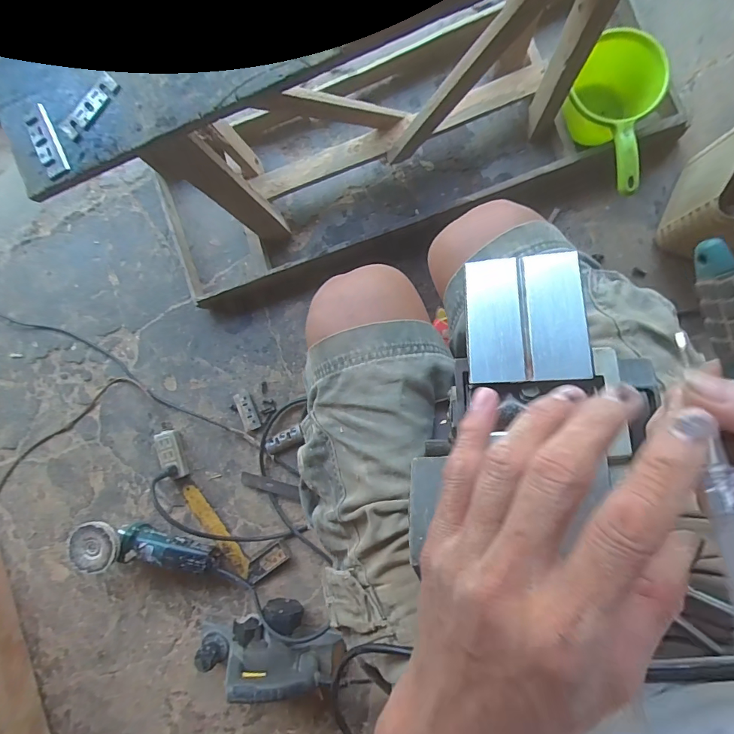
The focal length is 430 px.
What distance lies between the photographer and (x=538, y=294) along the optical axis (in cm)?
28.8

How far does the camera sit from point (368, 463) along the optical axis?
346 mm

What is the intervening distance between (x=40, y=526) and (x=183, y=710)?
0.517 meters

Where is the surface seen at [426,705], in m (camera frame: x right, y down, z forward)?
(0.027, 0.156, 0.197)

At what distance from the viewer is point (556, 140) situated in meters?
0.767

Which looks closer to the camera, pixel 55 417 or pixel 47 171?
pixel 47 171

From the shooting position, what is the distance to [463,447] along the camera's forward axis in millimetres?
216

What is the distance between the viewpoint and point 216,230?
90.9 centimetres

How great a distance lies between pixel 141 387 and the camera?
915 millimetres

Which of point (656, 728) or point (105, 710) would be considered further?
point (105, 710)

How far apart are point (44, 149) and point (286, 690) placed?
865 mm

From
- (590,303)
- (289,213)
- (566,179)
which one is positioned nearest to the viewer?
(590,303)

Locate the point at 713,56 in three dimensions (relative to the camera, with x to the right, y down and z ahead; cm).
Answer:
(61.0, -54.7, 75.2)

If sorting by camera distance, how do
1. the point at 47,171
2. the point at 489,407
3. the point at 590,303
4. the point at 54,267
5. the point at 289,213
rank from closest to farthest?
the point at 489,407
the point at 590,303
the point at 47,171
the point at 289,213
the point at 54,267

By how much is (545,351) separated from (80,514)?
1.058 metres

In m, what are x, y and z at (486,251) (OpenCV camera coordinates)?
(0.101, -0.097, 0.360)

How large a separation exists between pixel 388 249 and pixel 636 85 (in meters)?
0.489

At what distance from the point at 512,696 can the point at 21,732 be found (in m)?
1.232

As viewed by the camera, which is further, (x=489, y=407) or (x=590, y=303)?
(x=590, y=303)

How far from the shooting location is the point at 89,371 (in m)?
0.950

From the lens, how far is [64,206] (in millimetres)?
961

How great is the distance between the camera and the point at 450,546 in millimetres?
195

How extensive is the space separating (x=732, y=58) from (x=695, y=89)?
71mm
